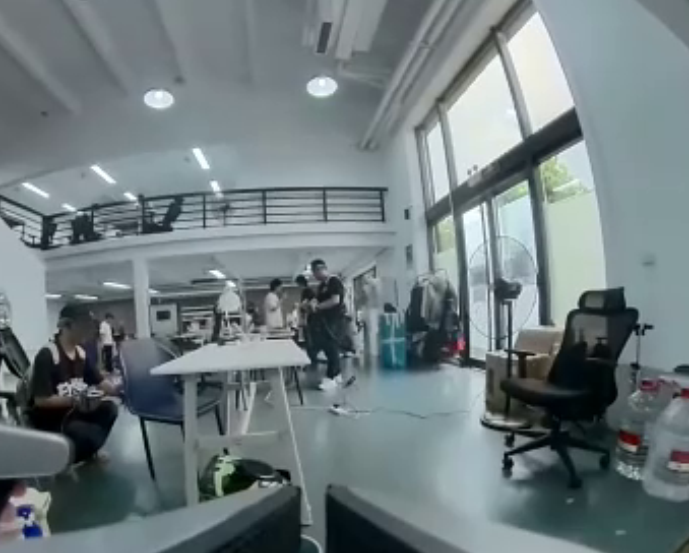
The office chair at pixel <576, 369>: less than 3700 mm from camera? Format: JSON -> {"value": true}
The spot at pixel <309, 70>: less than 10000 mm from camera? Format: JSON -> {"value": true}
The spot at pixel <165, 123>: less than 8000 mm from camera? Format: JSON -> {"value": true}
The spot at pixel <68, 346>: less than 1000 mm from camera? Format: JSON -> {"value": false}
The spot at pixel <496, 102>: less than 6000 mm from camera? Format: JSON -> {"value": true}
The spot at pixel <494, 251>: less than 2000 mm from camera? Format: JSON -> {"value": false}
